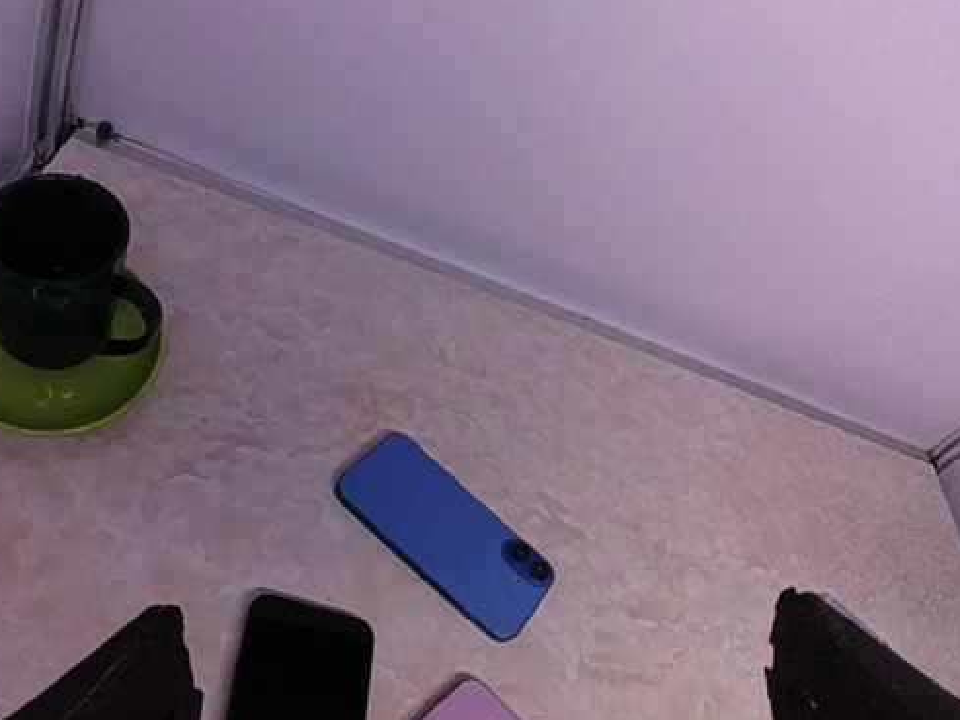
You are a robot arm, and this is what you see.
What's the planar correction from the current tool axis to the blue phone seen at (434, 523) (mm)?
24 millimetres to the left and 219 millimetres down
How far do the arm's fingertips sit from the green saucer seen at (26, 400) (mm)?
approximately 359 millimetres
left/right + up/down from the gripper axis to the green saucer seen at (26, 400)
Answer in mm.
259 millimetres to the left and 112 millimetres down
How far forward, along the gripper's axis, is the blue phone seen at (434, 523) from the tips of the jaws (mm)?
approximately 253 millimetres
